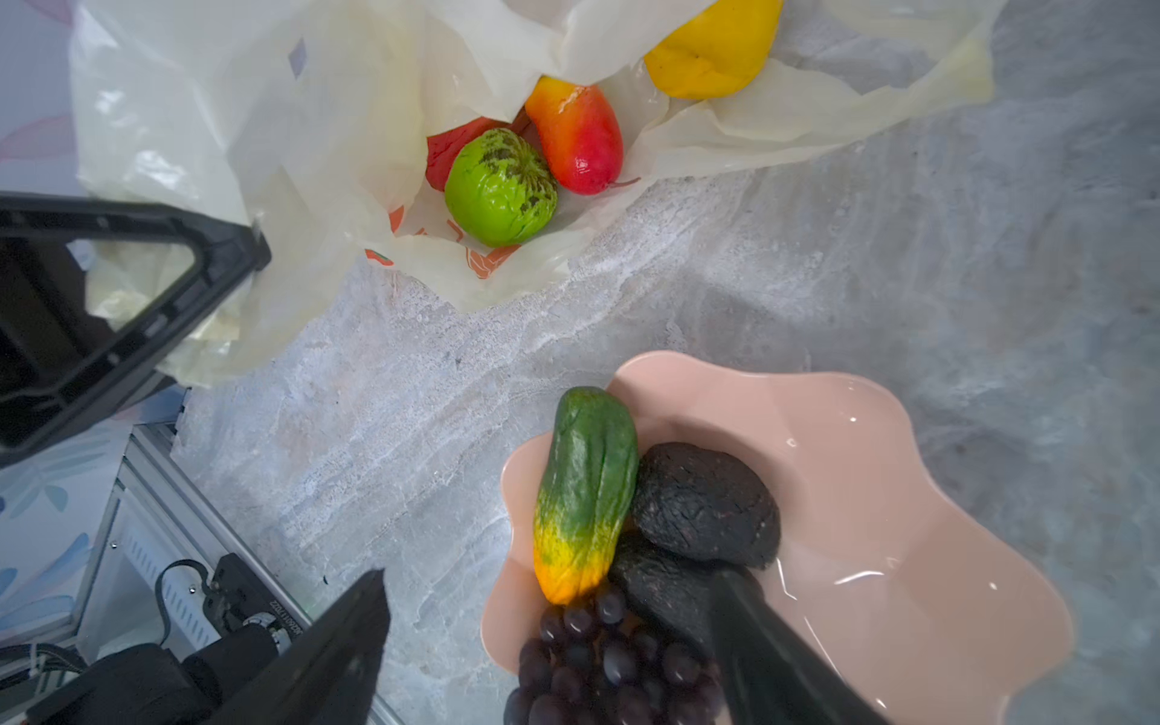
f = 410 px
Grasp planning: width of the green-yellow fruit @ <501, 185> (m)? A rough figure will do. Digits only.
0.07

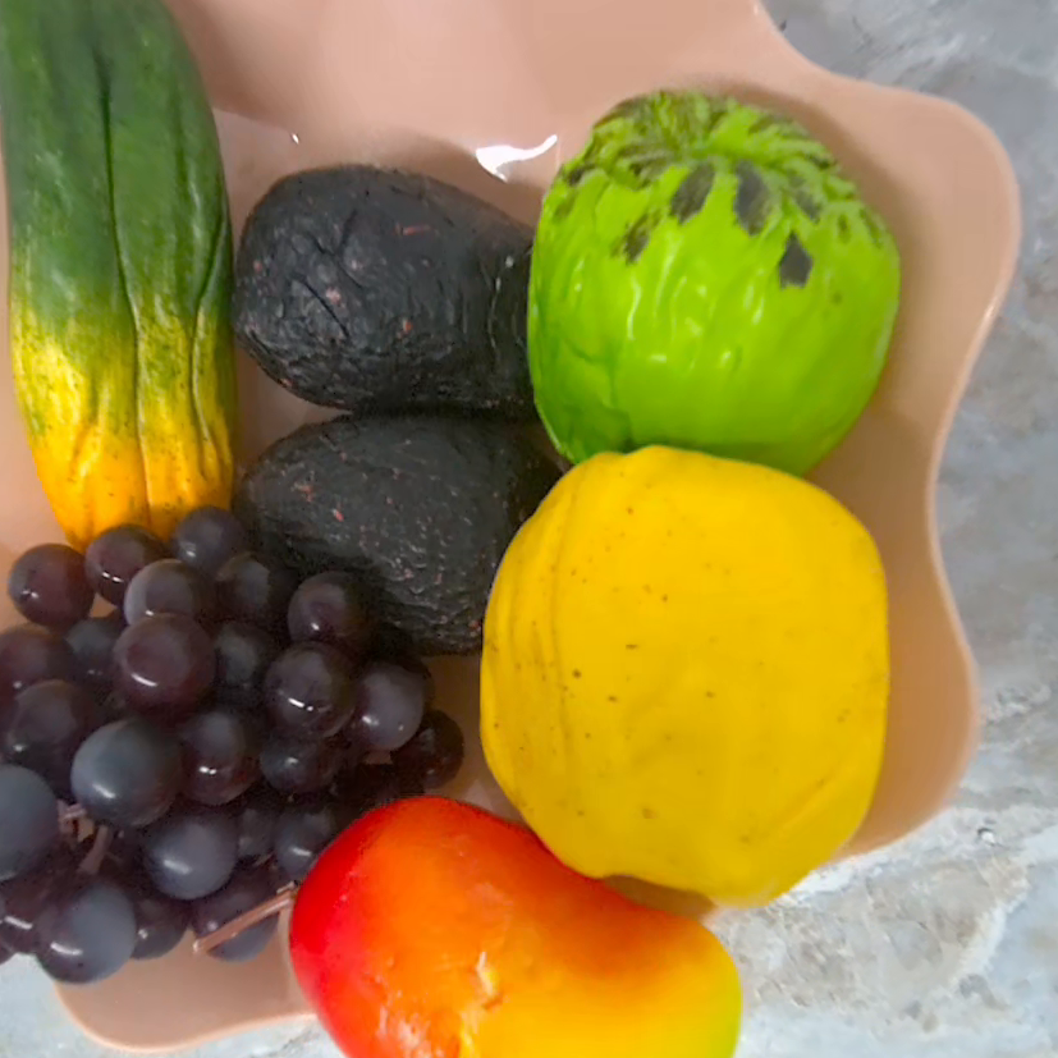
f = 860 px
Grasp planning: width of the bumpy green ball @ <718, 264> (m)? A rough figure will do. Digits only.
0.06

